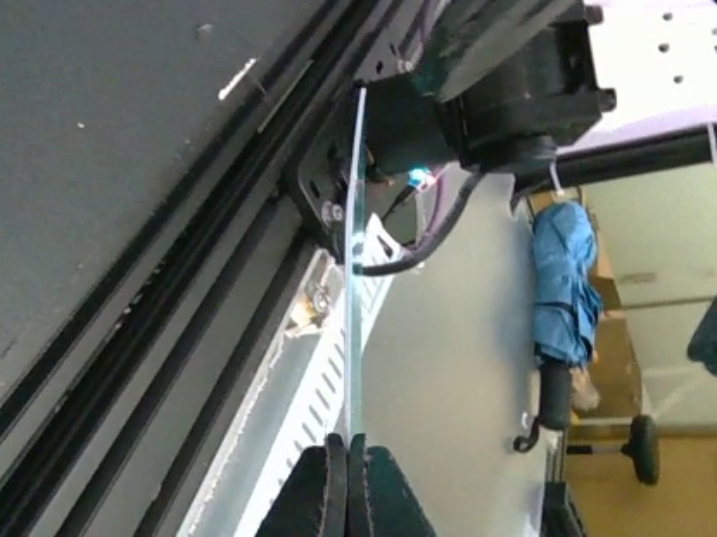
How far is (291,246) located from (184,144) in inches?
3.46

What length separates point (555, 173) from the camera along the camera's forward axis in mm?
769

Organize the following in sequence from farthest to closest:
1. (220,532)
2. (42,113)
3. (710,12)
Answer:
(710,12) → (220,532) → (42,113)

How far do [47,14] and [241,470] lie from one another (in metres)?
0.203

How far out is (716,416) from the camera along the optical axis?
362.6 cm

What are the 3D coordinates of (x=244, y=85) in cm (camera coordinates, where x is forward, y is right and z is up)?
(34.8, -5.9, 9.5)

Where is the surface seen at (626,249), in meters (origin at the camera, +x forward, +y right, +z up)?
(3.543, 1.386, 0.100)

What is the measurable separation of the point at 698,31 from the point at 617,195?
333.1cm

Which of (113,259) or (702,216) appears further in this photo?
(702,216)

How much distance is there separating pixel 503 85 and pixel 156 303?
21.1cm

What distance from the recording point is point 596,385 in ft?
12.456

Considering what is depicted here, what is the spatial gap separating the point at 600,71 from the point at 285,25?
179 millimetres

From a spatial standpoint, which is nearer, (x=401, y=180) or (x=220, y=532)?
(x=220, y=532)

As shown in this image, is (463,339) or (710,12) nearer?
(710,12)

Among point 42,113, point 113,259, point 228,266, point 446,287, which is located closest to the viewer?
point 42,113

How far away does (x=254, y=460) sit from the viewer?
313 mm

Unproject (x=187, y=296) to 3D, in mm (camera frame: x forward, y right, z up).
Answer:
(289, -73, -12)

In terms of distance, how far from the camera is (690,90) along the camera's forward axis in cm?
35.8

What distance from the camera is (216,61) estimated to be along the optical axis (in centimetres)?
33.0

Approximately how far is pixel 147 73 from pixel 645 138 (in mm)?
606

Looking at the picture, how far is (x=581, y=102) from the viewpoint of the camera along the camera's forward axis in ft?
1.147

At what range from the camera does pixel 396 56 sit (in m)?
0.508

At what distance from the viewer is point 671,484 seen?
3.408 metres
